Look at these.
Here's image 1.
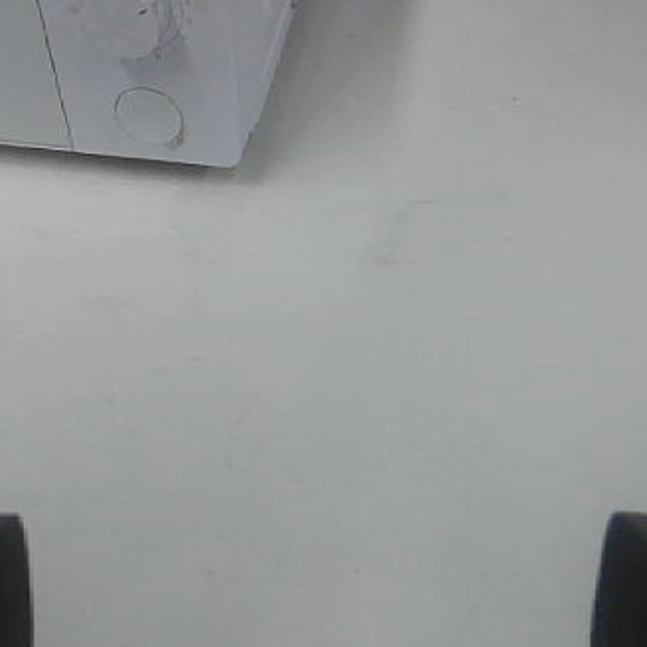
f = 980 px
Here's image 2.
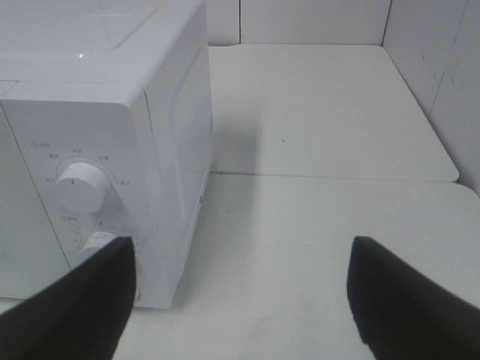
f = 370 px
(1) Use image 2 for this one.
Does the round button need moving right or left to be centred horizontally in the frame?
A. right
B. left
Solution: A
